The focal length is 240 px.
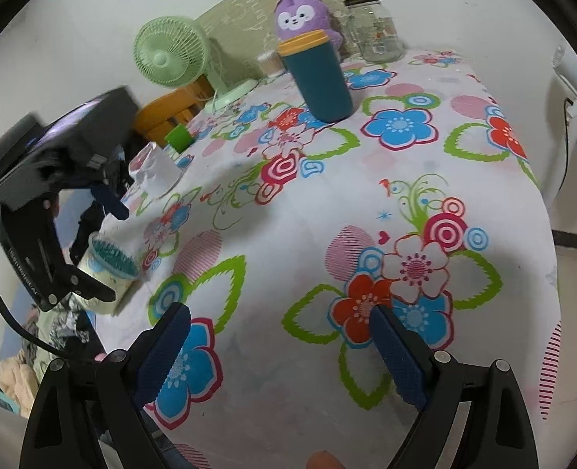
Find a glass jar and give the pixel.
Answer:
(375, 27)

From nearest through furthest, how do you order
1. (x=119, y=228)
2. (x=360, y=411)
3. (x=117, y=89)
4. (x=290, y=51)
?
(x=360, y=411)
(x=117, y=89)
(x=290, y=51)
(x=119, y=228)

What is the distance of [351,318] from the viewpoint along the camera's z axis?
0.399 ft

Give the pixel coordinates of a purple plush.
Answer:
(303, 15)

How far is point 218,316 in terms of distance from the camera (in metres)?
0.159

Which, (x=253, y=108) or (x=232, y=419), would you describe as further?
(x=253, y=108)

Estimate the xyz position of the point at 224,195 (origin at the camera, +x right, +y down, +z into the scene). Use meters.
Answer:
(-0.069, -0.043, 0.254)

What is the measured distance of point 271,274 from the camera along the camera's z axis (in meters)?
0.163

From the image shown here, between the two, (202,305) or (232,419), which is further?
(202,305)

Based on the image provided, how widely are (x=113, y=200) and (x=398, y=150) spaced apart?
280 mm

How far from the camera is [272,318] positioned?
142mm

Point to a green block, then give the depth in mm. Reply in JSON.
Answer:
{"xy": [181, 137], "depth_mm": 431}

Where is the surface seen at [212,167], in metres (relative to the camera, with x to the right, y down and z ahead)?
(-0.107, -0.095, 0.319)

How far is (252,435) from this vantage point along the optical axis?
98 mm

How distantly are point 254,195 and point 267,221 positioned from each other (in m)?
0.044

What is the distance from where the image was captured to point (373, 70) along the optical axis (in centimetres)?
33.4

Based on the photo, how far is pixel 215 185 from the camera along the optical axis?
28.0 centimetres

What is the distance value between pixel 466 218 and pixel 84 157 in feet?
0.739

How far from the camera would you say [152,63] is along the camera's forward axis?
41.2cm

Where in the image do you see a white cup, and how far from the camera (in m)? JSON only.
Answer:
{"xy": [155, 168], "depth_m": 0.312}

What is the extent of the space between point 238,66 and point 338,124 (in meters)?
0.557

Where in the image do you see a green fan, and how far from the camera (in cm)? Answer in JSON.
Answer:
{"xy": [171, 50], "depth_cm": 38.8}
